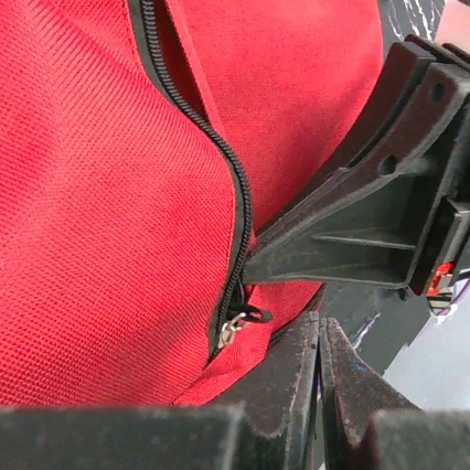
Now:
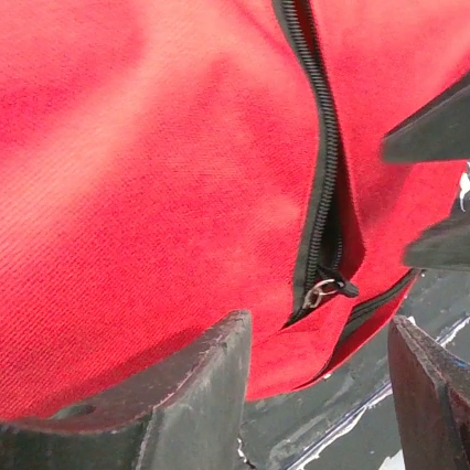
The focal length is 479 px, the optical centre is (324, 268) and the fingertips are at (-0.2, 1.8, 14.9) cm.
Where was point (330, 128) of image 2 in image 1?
[242, 178]
